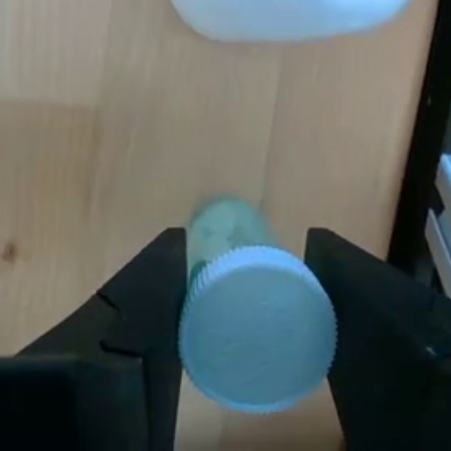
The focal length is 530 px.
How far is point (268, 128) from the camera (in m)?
0.149
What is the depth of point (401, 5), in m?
0.082
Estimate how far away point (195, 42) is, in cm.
13.8
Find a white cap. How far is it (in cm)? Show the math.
Location: (260, 320)
Edges: (248, 411), (268, 247)
Span in pixels = √((268 − 248)² + (411 − 247)²) = 165 px
Real span ≈ 2.7 cm
Distance = focal length × real span / span in pixels = 530 × 2.7 / 165 = 8.7 cm
